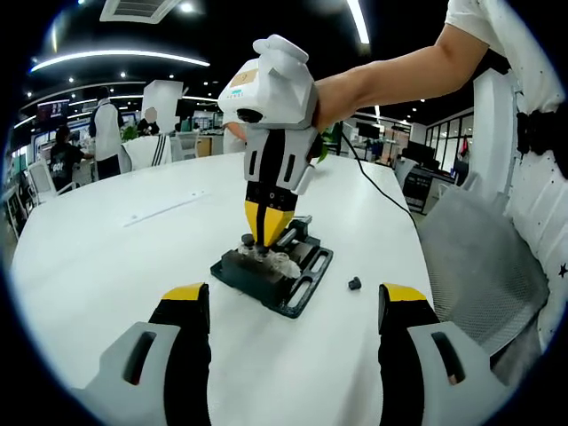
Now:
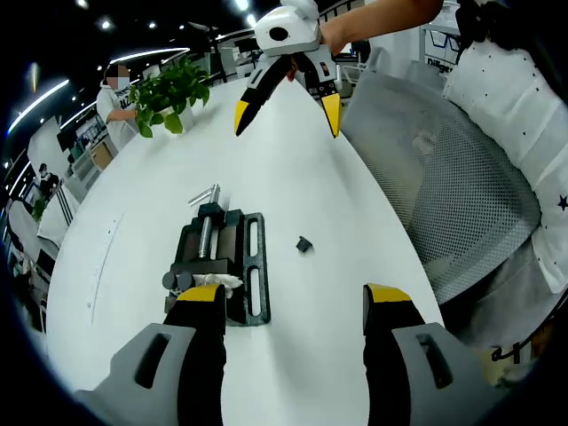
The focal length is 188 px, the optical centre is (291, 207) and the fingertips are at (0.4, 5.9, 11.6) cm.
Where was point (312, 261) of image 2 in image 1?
[355, 298]
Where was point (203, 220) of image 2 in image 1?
[291, 229]
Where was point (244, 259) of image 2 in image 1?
[305, 269]
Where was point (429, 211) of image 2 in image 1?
[463, 310]
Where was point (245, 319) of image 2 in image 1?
[279, 304]
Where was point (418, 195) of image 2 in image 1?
[459, 299]
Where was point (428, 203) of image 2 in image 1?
[464, 304]
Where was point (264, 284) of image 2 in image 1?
[310, 291]
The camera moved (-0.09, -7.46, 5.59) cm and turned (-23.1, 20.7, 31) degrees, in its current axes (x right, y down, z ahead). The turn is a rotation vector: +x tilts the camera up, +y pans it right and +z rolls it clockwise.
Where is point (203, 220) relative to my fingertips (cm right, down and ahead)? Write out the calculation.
In image 1: (291, 229)
Lens distortion: small
With the camera's turn undone = (291, 229) rotated by (23.1, -20.7, -31) degrees = (212, 170)
Parallax in y = 170 - 220 = -50 px
Pixels from centre = 170 - 207 = -37 px
Depth = (focal length × move down - pixels from centre × move ahead) / parallax = (188 × (-7.46) - (-37) × 5.59) / (-50) = (-1402.48 - (-206.83)) / (-50) = -1195.65 / (-50) = 23.9 cm
Right of the camera ≈ -12.2 cm
Down from the camera ≈ 1.9 cm
Offset = (right, down, depth) - fingertips = (-12.2, 1.9, 23.9) - (0.4, 5.9, 11.6) = (-12.6, -4.0, 12.3) cm
If I closed now, would that point be between the fingertips? no
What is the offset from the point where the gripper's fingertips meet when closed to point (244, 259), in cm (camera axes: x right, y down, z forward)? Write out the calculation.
In image 1: (305, 269)
Lens distortion: small
With the camera's turn undone = (305, 269) rotated by (23.1, -20.7, -31) degrees = (248, 197)
Parallax in y = 197 - 259 = -62 px
Pixels from centre = 197 - 207 = -10 px
Depth = (focal length × move down - pixels from centre × move ahead) / parallax = (188 × (-7.46) - (-10) × 5.59) / (-62) = (-1402.48 - (-55.9)) / (-62) = -1346.58 / (-62) = 21.7 cm
Right of the camera ≈ -5.7 cm
Down from the camera ≈ 6.4 cm
Offset = (right, down, depth) - fingertips = (-5.7, 6.4, 21.7) - (0.4, 5.9, 11.6) = (-6.1, 0.5, 10.1) cm
If I closed now, would that point be between the fingertips? no
